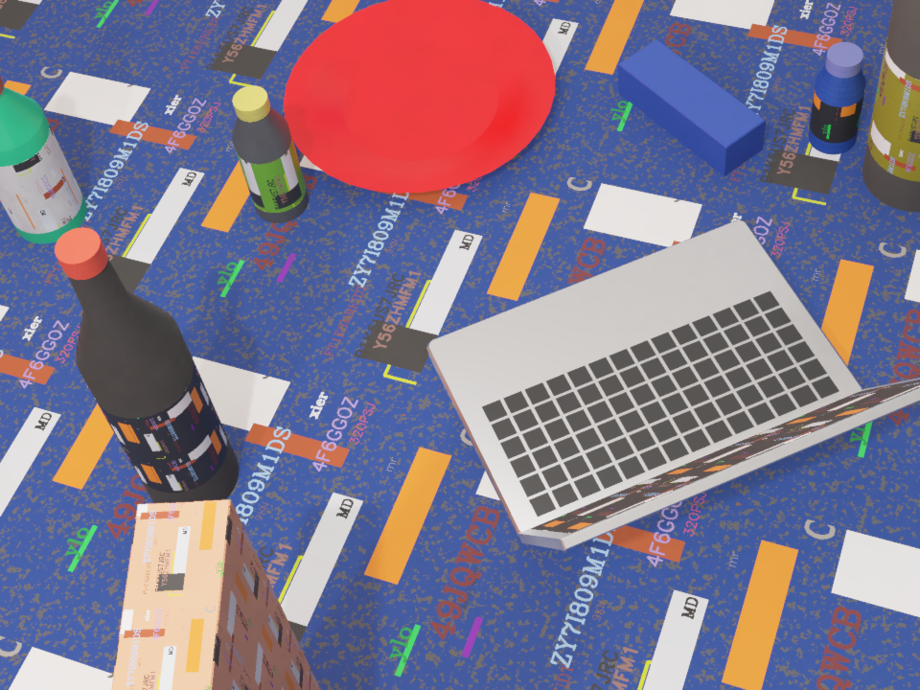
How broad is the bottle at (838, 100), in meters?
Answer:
0.04
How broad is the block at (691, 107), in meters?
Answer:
0.06
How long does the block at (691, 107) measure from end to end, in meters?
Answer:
0.15
